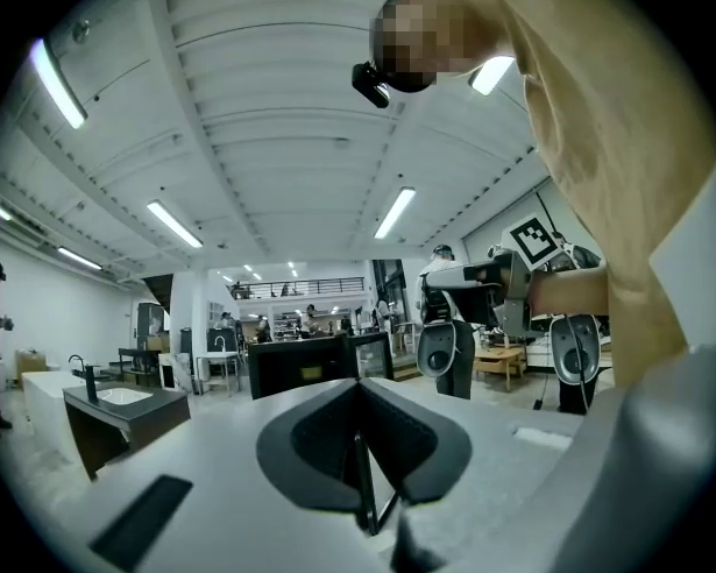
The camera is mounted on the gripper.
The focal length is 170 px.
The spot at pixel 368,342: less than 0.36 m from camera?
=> no
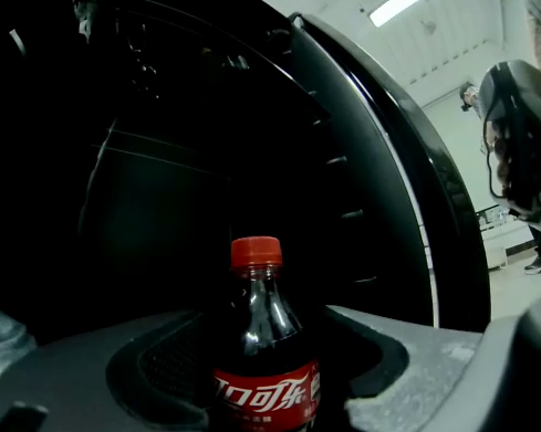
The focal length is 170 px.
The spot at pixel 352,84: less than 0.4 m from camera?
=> yes
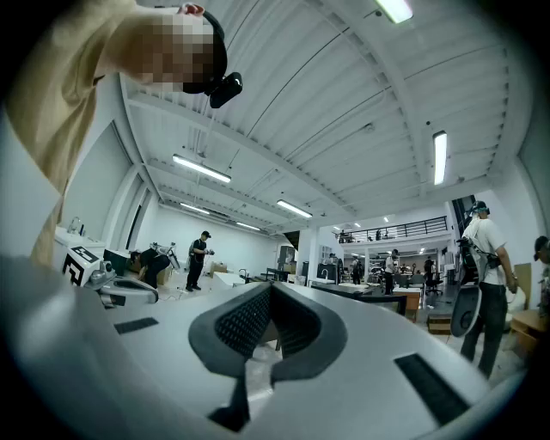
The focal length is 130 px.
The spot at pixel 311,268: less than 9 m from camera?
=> yes
